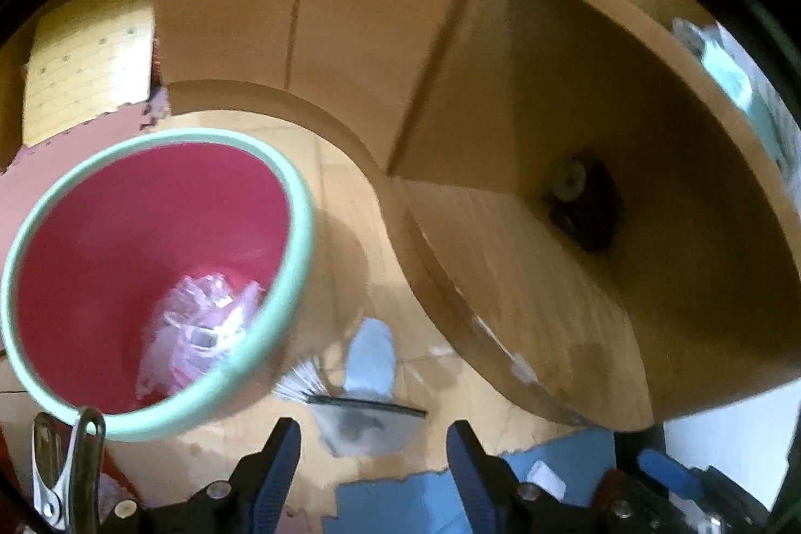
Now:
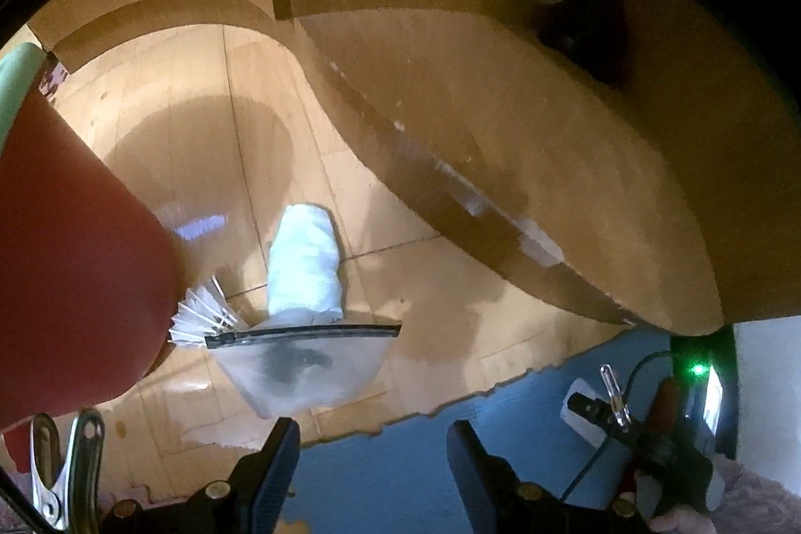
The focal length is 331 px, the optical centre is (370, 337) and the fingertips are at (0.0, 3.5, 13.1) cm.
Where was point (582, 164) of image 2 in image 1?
[556, 317]
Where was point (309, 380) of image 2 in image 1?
[370, 437]
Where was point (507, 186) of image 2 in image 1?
[509, 331]
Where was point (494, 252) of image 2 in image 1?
[493, 373]
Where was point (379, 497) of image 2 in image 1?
[398, 526]
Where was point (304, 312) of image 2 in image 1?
[369, 392]
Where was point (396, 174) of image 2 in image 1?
[439, 311]
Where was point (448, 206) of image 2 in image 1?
[471, 339]
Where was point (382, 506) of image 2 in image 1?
[399, 533]
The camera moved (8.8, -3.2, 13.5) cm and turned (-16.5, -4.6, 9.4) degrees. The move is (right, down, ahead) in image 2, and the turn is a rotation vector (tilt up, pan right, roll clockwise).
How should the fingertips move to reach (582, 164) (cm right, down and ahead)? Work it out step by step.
Same point in image 1: (556, 317)
Lens distortion: too large to triangulate
Estimated depth ≈ 19.3 cm
Right of the camera ≈ 16.6 cm
Down from the camera ≈ -13.7 cm
Offset = (right, down, depth) - fingertips = (16.6, -13.7, 19.3) - (0.0, 3.5, 13.1) = (16.6, -17.2, 6.2) cm
Between the fingers? no
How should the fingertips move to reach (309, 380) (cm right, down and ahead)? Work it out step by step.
Same point in image 1: (370, 437)
Lens distortion: small
Without the rotation = (370, 437) rotated by (16.5, 4.6, -9.4) degrees = (404, 336)
Disparity in x = 404 - 309 = 95 px
Pixels from centre = 404 - 370 = 34 px
Depth = (focal length × move right - pixels from centre × move ahead) / disparity = (331 × 8.8 - 34 × 13.5) / 95 = (2912.8 - 459) / 95 = 2453.8 / 95 = 25.8 cm
Right of the camera ≈ -4.9 cm
Down from the camera ≈ 3.4 cm
Offset = (right, down, depth) - fingertips = (-4.9, 3.4, 25.8) - (0.0, 3.5, 13.1) = (-4.9, -0.1, 12.7) cm
Between the fingers? no
